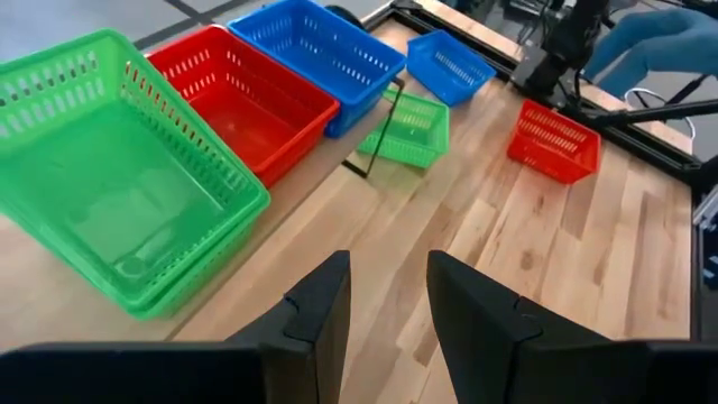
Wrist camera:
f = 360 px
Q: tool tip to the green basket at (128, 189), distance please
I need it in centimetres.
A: approx 22.9 cm
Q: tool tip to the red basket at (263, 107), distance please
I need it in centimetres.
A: approx 30.2 cm
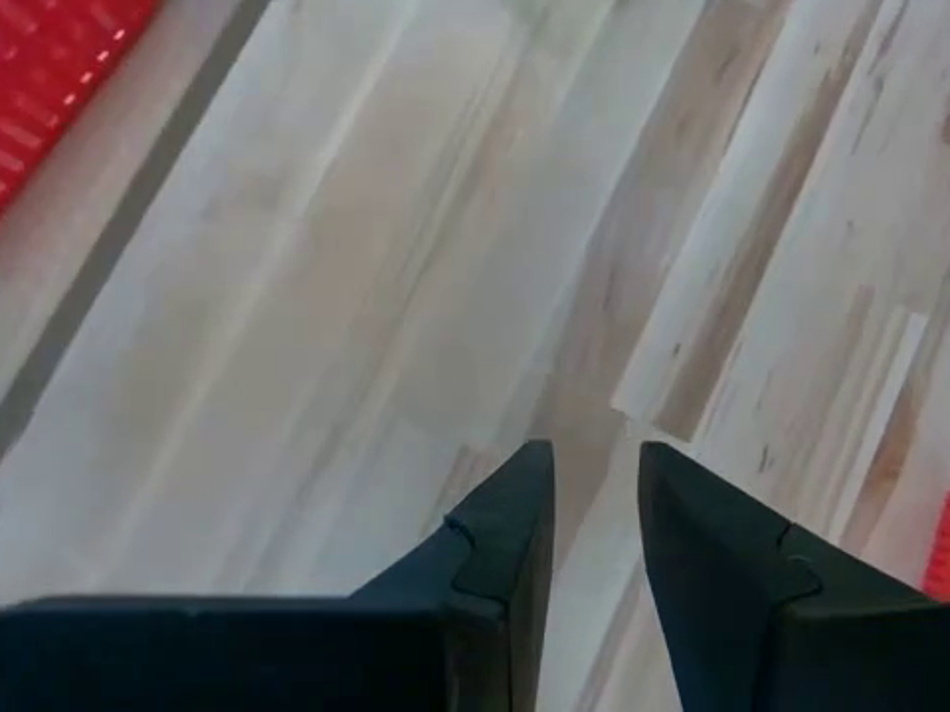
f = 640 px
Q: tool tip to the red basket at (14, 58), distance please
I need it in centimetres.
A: approx 15.8 cm
